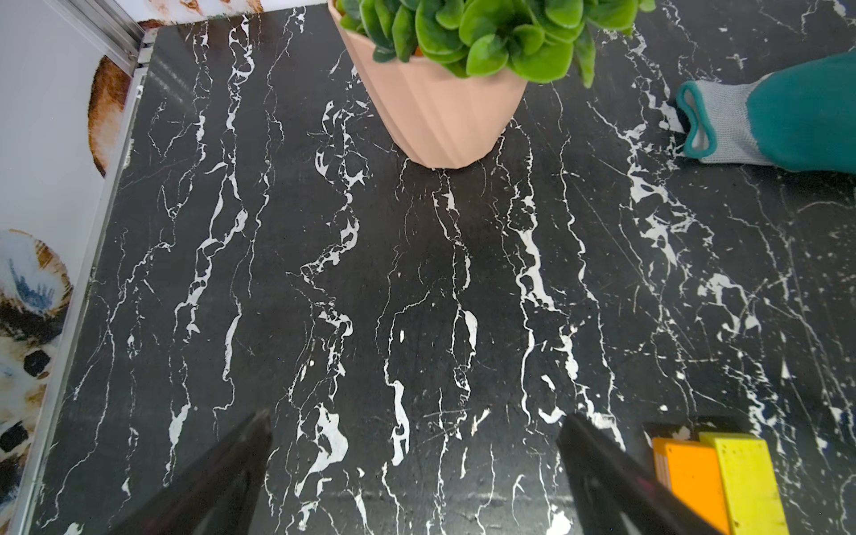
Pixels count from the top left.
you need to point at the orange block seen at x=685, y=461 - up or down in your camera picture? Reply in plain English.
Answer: Shift down, then it points at the orange block seen at x=685, y=461.
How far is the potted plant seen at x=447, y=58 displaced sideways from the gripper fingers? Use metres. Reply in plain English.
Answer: 0.012 metres right, approximately.
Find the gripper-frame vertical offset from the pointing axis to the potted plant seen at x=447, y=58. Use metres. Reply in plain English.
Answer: For the arm to point straight at the potted plant seen at x=447, y=58, its up/down shift in gripper coordinates is 0.103 metres up.
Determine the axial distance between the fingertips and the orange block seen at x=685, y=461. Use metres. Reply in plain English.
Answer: The orange block seen at x=685, y=461: 0.049 metres.
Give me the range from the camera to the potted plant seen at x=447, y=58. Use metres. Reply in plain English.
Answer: 0.129 metres from the camera.
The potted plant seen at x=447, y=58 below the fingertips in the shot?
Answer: No.
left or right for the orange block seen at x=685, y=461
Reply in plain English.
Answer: Right, no doubt.
